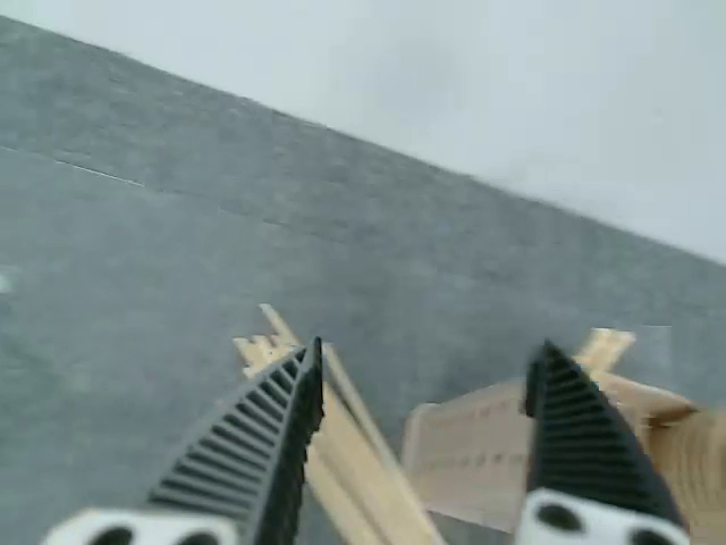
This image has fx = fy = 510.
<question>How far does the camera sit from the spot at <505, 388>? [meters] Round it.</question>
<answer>0.29 meters</answer>
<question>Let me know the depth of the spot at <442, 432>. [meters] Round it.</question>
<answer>0.33 meters</answer>
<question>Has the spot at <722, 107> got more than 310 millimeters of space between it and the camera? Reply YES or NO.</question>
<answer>YES</answer>
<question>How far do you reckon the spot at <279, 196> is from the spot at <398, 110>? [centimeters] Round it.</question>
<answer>13 centimeters</answer>
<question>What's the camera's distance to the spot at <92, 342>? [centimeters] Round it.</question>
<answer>32 centimeters</answer>
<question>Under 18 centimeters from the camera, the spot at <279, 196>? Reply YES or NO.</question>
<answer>NO</answer>
